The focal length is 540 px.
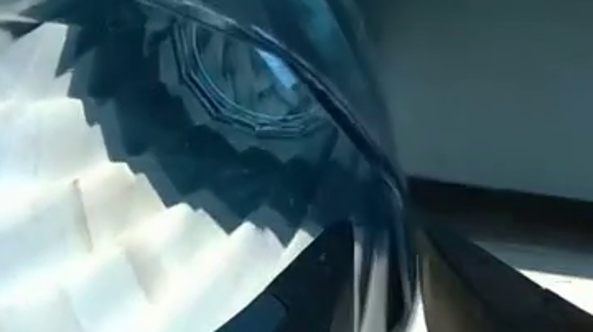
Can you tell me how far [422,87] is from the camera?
18.0 centimetres

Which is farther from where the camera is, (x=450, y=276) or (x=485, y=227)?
(x=485, y=227)

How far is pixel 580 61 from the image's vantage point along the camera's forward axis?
0.546 feet

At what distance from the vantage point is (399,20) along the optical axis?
0.171m

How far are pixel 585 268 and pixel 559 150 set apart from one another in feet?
0.148

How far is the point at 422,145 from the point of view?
0.627 feet

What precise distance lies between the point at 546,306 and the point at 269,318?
3.5 centimetres

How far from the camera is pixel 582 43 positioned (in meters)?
0.163

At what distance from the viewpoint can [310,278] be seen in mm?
78

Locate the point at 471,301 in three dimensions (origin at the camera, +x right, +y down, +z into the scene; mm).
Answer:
(24, 19, 71)

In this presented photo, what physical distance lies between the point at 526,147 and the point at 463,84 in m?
0.034

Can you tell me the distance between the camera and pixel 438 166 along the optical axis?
194 mm

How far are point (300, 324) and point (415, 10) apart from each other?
130 millimetres

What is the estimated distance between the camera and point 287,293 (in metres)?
0.074

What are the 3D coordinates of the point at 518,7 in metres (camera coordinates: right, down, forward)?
(0.070, -0.050, 0.162)

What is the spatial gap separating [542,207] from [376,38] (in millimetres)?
89

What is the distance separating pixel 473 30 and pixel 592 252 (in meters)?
0.092

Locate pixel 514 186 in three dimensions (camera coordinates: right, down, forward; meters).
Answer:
(0.082, 0.008, 0.193)

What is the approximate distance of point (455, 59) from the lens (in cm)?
17.3
